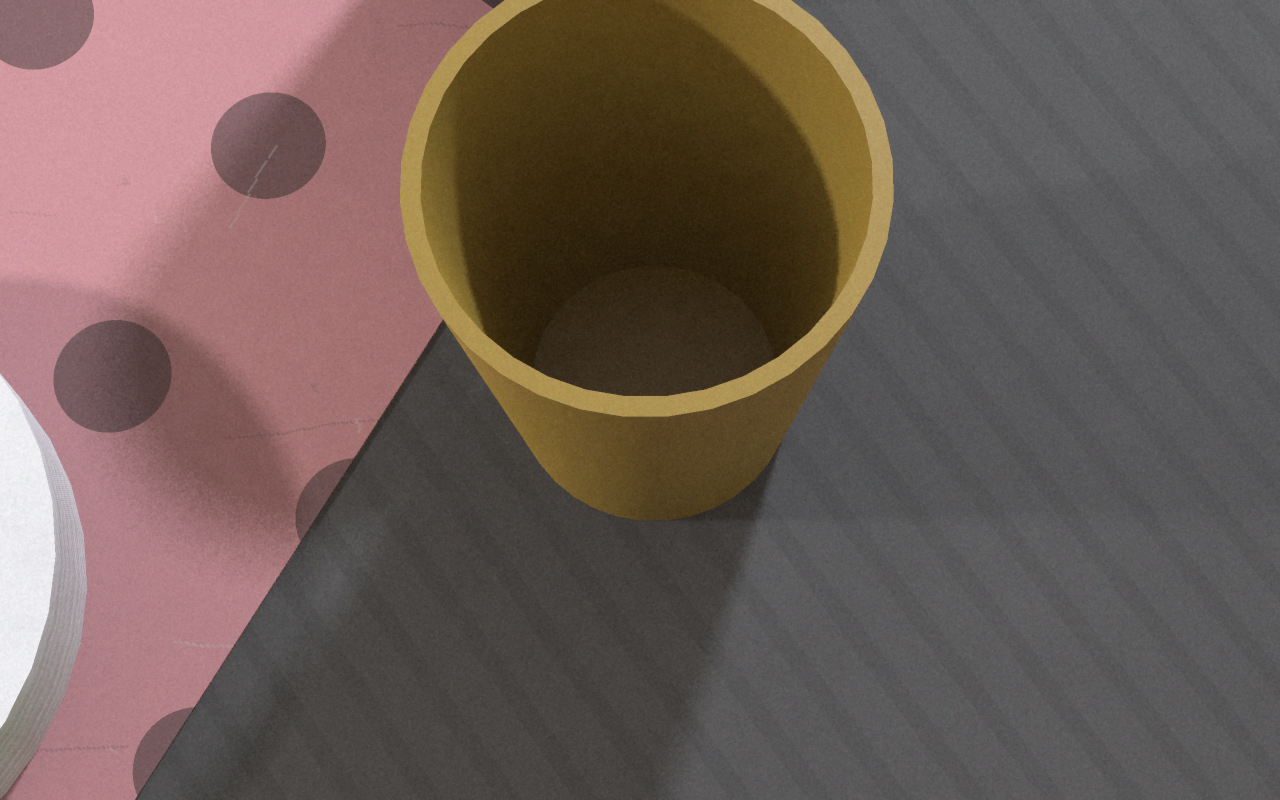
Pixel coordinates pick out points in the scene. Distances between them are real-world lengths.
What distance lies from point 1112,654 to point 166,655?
6.53 inches

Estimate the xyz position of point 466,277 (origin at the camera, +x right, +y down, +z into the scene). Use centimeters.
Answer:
(-2.7, -1.9, 40.5)

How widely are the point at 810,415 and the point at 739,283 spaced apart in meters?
0.027

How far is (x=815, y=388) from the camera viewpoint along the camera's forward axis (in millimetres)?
466

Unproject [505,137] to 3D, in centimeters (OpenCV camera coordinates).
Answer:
(-2.1, -4.1, 40.5)

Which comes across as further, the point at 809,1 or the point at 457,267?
the point at 809,1

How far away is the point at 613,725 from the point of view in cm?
44.9

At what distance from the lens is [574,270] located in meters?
0.461

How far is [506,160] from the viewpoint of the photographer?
41.1cm

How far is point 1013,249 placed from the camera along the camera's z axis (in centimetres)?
47.4

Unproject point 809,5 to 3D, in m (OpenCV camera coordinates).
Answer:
(0.032, -0.075, 0.489)

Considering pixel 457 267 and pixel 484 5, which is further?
pixel 484 5

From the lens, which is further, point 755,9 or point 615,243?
point 615,243

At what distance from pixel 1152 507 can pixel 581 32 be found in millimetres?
141

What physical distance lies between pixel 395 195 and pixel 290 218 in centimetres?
2.0

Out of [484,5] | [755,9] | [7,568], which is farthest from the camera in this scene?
[484,5]

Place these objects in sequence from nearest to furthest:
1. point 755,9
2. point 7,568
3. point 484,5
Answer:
1. point 755,9
2. point 7,568
3. point 484,5

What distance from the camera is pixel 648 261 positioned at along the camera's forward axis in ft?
1.535

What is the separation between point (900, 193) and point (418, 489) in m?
0.104

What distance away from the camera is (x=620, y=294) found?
0.468m

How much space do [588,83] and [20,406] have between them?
0.116 meters

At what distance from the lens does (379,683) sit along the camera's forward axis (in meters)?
0.452

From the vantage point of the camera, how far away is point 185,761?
1.470 feet
